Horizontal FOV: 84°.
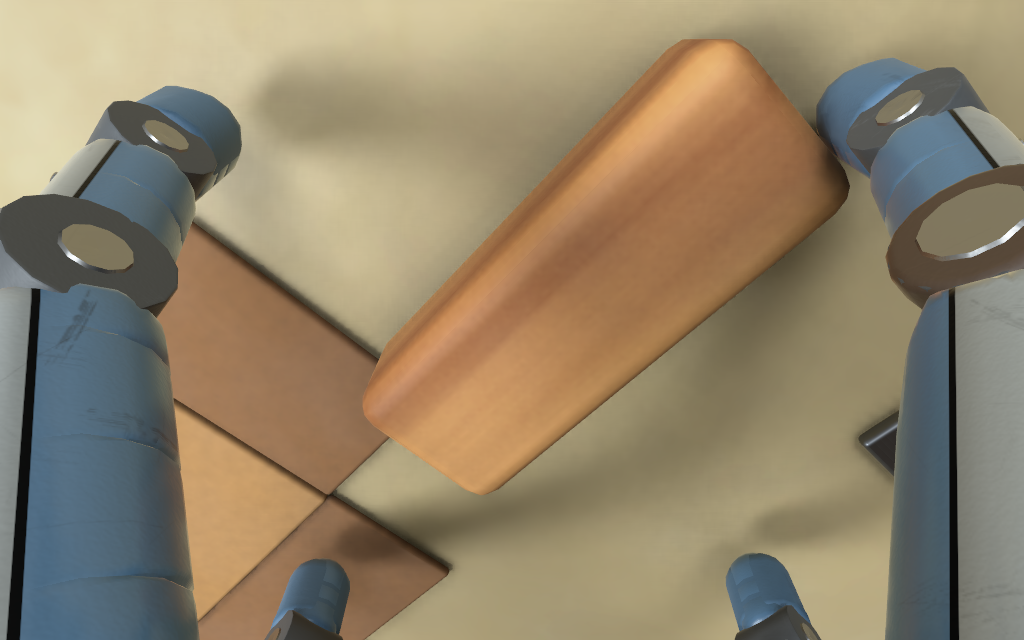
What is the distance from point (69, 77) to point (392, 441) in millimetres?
143

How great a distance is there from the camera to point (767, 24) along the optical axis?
0.473 feet

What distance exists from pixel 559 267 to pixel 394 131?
0.064m

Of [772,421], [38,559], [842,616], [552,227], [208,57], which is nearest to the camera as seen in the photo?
[38,559]

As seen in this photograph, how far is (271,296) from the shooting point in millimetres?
176

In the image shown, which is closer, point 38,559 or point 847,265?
point 38,559

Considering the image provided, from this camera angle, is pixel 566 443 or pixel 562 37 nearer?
pixel 562 37

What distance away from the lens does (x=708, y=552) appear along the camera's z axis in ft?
0.749

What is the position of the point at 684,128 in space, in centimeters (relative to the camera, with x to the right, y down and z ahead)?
(3.6, -4.0, 11.8)

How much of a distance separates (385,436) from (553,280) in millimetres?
99

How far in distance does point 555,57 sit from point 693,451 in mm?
140

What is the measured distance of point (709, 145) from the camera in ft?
0.391

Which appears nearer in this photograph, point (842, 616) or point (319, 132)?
point (319, 132)

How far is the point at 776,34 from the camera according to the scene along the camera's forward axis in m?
0.145

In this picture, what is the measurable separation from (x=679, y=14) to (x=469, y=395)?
0.111m

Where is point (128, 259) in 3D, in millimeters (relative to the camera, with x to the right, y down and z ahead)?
(-53, -8, 79)

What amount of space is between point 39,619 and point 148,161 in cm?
7.7

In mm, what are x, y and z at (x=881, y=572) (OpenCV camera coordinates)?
(151, 103, 232)

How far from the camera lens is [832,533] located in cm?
22.2

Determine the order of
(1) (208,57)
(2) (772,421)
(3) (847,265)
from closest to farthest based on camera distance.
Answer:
(1) (208,57)
(3) (847,265)
(2) (772,421)

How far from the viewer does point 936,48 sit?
146mm

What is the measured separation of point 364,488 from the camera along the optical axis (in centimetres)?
21.6

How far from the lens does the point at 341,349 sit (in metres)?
0.184
